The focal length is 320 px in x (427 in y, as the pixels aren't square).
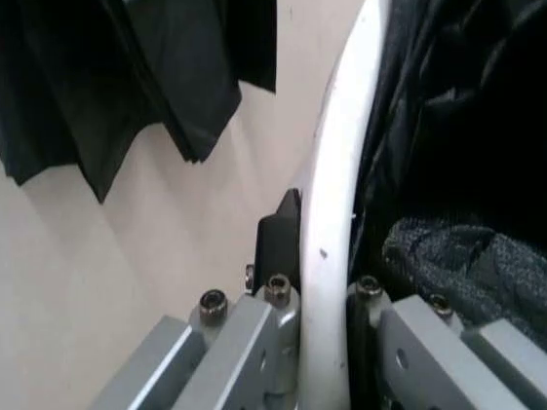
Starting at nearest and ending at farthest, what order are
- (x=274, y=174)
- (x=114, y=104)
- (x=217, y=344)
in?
(x=217, y=344) → (x=114, y=104) → (x=274, y=174)

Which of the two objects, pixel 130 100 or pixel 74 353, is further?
pixel 74 353

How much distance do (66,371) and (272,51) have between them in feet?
1.244

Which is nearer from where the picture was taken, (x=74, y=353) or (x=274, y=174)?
(x=74, y=353)

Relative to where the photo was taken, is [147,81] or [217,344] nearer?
[217,344]

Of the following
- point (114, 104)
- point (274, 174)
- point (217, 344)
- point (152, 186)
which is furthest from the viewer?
point (274, 174)

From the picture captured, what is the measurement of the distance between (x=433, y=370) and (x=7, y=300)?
393 mm

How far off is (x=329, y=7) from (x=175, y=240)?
32.3 cm

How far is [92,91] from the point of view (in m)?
0.256

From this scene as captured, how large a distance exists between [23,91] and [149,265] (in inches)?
8.48

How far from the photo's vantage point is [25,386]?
0.358 metres

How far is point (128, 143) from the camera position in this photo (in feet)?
1.048

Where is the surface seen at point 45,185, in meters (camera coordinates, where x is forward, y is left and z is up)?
(0.304, 0.220, 0.014)

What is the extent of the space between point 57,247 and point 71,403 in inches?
7.13

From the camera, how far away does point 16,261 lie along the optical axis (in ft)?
1.011

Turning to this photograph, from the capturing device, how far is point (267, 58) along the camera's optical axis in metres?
0.346

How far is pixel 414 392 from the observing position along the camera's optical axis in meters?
0.073

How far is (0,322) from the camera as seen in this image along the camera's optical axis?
0.318 meters

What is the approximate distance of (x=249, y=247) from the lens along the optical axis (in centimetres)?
52.6

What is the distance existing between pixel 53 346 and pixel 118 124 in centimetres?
22.1

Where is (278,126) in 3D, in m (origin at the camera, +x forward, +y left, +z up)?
(0.469, -0.008, 0.088)

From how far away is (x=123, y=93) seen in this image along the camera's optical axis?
292 mm

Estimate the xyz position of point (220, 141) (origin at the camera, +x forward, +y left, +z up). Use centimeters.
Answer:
(41.6, 6.9, 6.2)
